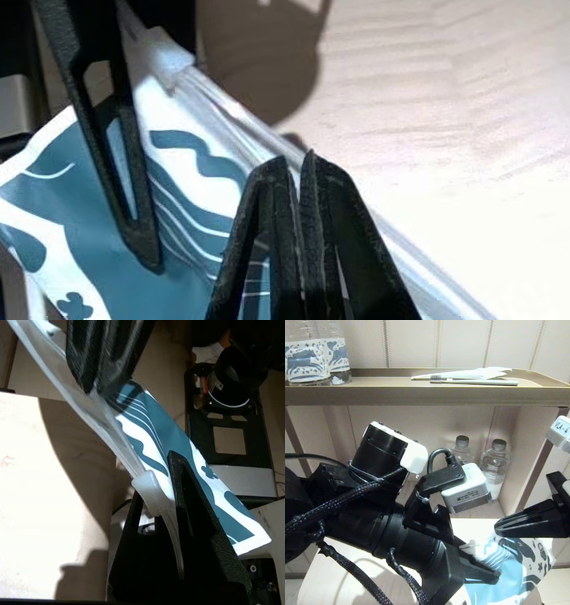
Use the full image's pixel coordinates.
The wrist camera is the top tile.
Input: Estimate the distance between the camera and the bag @ <69, 236>.
[A] 6.2 centimetres
[B] 18.1 centimetres
[C] 10.6 centimetres
Output: [B] 18.1 centimetres
Input: As seen in the photo, which lies farther from the camera: pixel <124, 246> or pixel <250, 18>?
[A] pixel <124, 246>
[B] pixel <250, 18>
Output: [B] pixel <250, 18>
Input: Does pixel <418, 47> or pixel <54, 274> sit farther from the camera?
[A] pixel <418, 47>
[B] pixel <54, 274>
Output: [A] pixel <418, 47>
Input: the depth at pixel <548, 60>?
[A] 35.8 centimetres
[B] 71.6 centimetres
Output: [A] 35.8 centimetres
Input: Estimate depth: pixel <250, 87>.
[A] 36.8 centimetres
[B] 9.3 centimetres
[C] 18.5 centimetres
Output: [A] 36.8 centimetres
